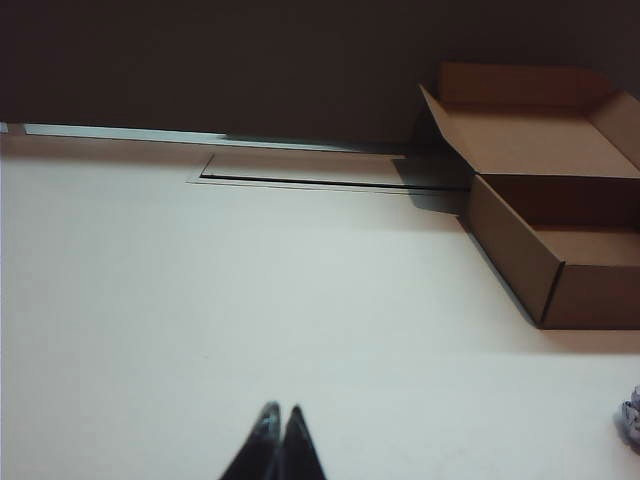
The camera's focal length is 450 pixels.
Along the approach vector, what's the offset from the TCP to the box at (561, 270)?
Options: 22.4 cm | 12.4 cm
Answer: 22.4 cm
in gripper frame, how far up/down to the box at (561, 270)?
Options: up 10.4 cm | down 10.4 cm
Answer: down 10.4 cm
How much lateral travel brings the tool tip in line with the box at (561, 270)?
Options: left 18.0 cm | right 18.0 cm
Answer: right 18.0 cm
